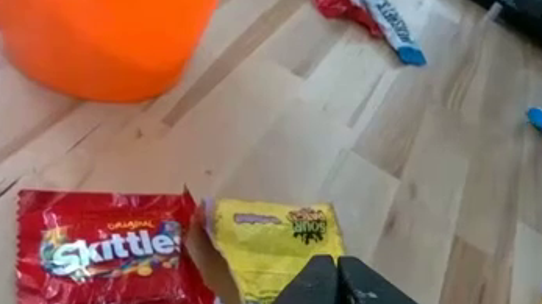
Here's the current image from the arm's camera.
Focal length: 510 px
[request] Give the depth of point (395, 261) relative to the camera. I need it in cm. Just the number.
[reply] 27.9
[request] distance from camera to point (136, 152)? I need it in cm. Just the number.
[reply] 27.2
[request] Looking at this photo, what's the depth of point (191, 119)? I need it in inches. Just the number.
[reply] 11.9
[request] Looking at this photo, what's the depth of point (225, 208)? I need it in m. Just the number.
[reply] 0.246
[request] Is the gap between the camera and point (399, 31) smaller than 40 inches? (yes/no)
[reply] yes
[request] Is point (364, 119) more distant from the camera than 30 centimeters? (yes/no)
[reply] yes
